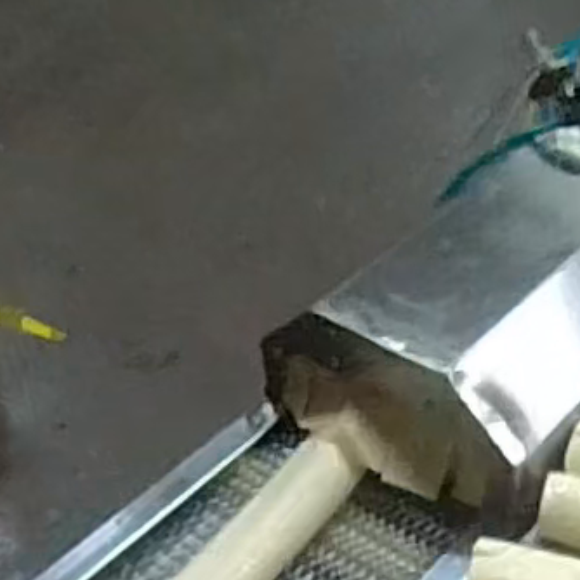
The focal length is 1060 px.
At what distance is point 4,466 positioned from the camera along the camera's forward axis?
2381 millimetres

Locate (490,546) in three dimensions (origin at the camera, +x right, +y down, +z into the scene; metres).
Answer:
(0.113, 0.145, 0.581)

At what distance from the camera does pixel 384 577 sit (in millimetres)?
633

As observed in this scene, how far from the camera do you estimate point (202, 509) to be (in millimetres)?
704

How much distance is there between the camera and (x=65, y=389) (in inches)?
100.49

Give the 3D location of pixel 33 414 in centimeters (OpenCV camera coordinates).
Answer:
(-57.2, 28.4, 246.1)

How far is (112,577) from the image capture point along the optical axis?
2.188ft

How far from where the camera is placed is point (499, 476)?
0.620m

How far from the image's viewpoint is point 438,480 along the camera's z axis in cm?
65.8

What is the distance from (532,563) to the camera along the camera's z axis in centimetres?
56.5

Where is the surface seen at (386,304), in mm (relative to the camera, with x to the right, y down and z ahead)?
(61, 10, 672)

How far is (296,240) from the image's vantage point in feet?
9.189
